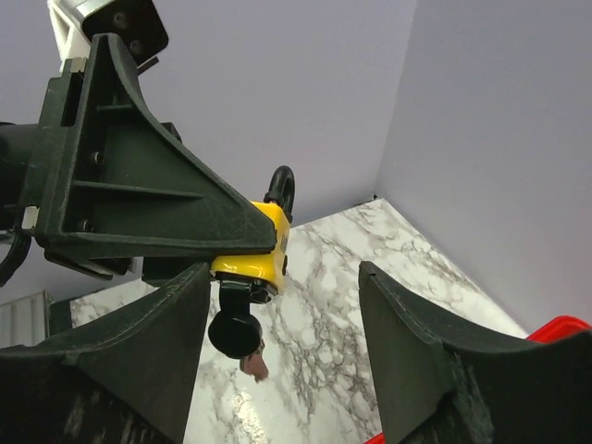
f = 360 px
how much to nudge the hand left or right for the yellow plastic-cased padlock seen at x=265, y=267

0.7 cm left.

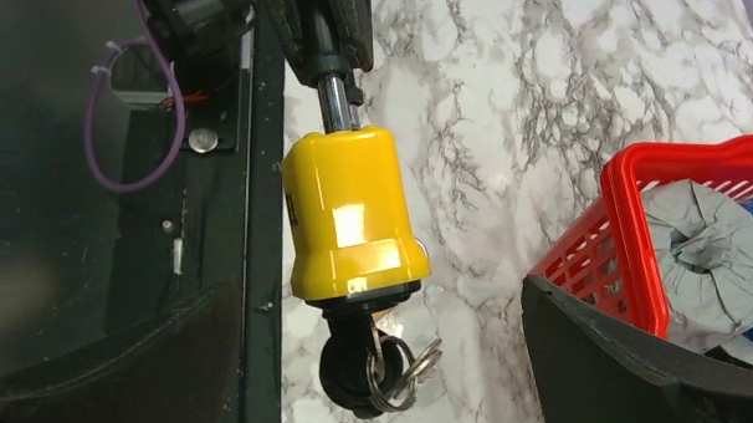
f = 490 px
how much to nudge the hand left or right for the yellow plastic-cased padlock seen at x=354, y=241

0.4 cm left.

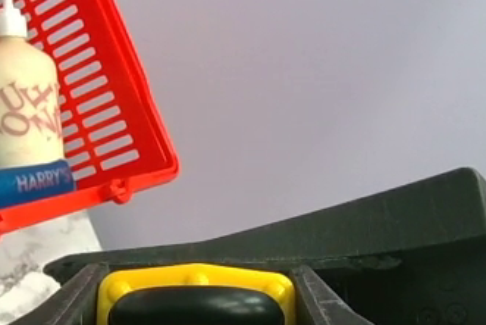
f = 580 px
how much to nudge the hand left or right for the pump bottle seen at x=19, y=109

17.8 cm left.

